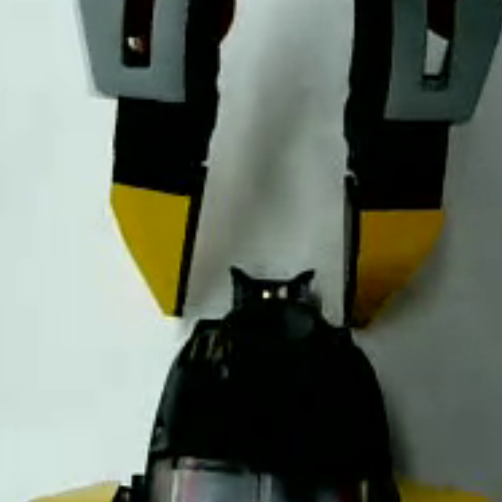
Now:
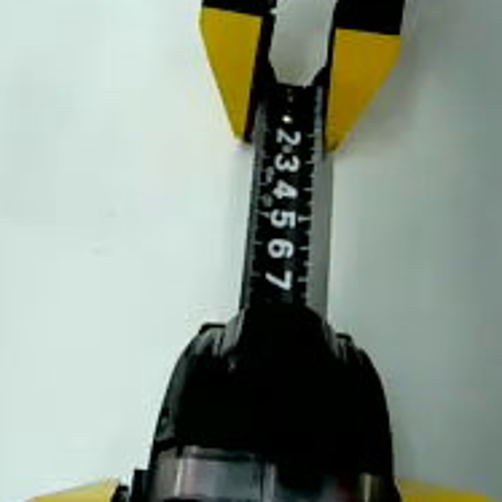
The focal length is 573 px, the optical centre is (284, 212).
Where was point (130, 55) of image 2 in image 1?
hidden
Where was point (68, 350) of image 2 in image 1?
[59, 349]
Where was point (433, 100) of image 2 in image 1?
hidden
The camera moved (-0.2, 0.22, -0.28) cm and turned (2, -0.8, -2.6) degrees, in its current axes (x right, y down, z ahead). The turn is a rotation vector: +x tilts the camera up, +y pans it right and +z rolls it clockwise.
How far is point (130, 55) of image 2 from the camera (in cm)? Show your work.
In image 1: hidden, so can't triangulate
Depth ~ 22.4 cm
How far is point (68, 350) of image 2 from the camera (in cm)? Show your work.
In image 1: (59, 349)
Lens distortion: too large to triangulate
Depth ~ 17.2 cm
